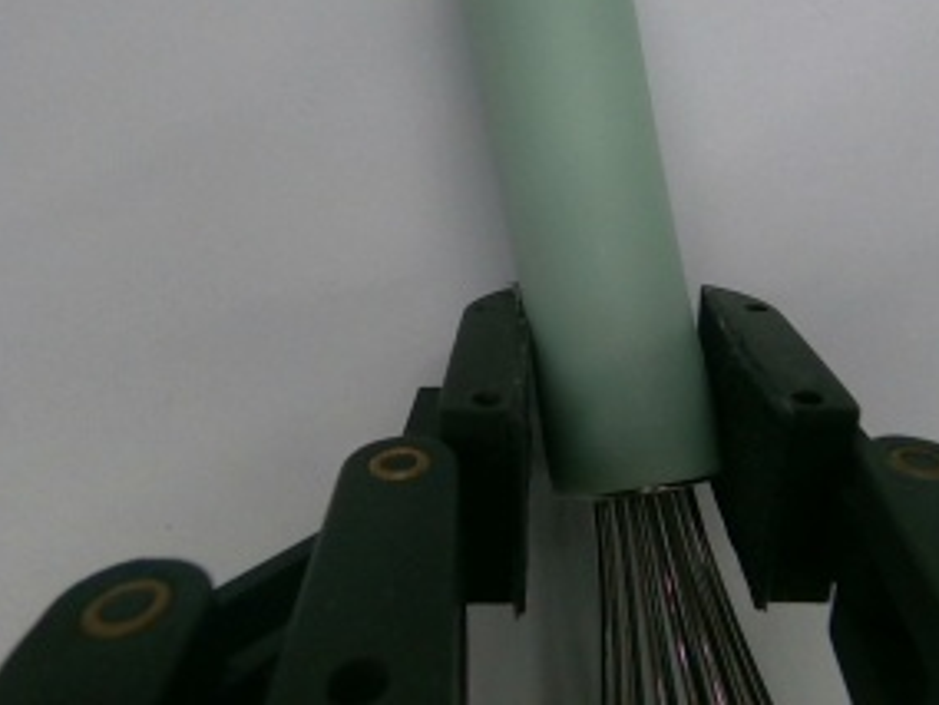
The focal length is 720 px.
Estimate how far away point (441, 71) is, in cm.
11.7
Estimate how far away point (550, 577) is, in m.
0.11
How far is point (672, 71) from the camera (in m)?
0.12
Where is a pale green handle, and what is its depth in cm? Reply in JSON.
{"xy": [557, 44], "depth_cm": 8.3}
